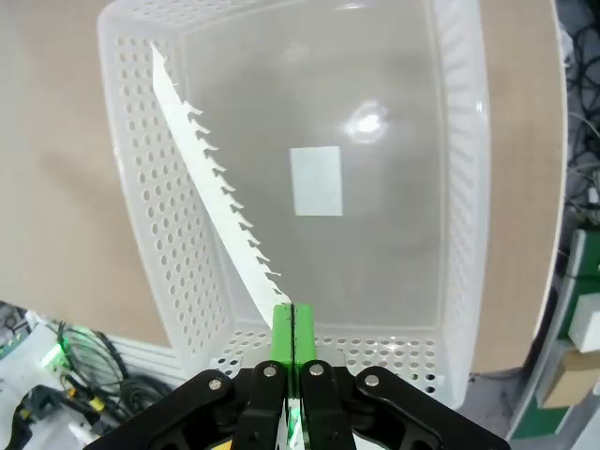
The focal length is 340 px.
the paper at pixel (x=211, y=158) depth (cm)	25.5
